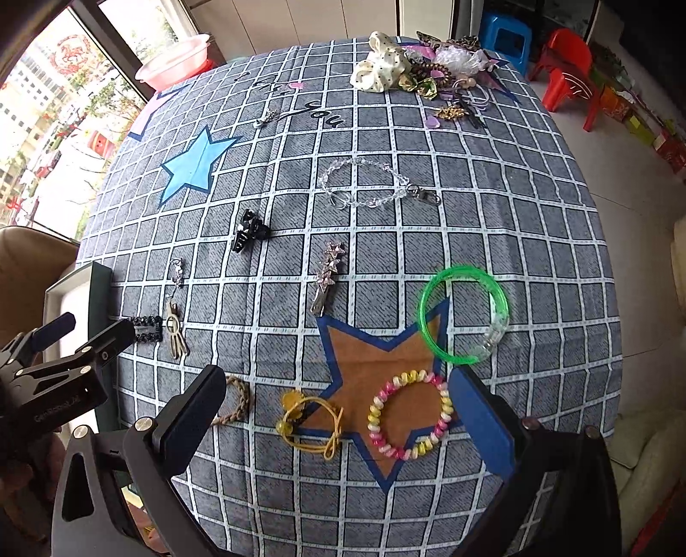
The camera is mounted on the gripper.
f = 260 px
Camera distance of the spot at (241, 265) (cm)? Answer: It's roughly 22.7 cm from the lens.
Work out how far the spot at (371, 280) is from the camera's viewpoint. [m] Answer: I'd estimate 0.210 m.
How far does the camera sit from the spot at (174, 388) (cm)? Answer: It's 21.4 cm away.
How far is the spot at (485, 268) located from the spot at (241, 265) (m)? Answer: approx 0.215 m
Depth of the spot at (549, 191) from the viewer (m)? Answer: Its depth is about 0.205 m.
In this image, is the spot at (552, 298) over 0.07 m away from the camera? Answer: Yep
